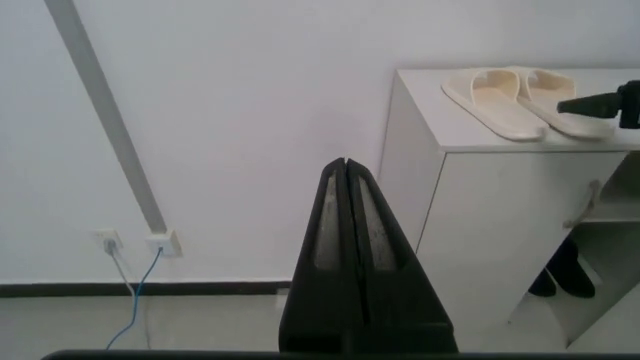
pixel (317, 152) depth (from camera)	675 millimetres
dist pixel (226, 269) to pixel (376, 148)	551 millimetres
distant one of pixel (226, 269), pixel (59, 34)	pixel (226, 269)
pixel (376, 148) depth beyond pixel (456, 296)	102 millimetres
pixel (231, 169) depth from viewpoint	698 millimetres
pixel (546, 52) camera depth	560 millimetres
